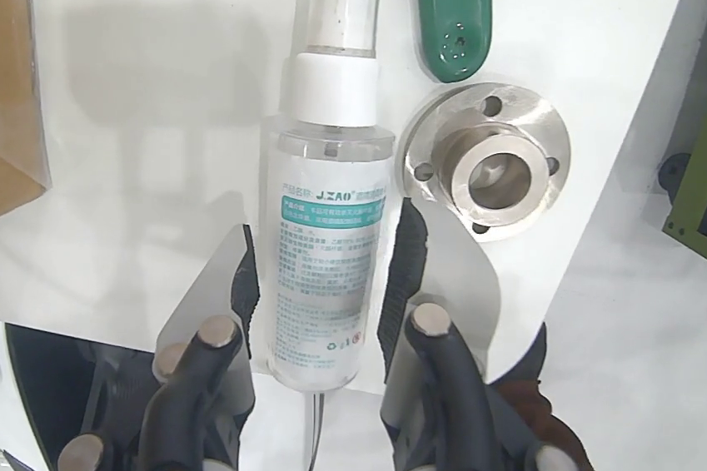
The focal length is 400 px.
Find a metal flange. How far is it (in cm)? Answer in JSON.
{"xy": [489, 150], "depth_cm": 12.1}
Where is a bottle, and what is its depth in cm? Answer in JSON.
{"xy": [326, 153], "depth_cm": 10.6}
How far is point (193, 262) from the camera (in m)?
0.175
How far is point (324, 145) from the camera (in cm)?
10.6
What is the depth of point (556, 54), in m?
0.125
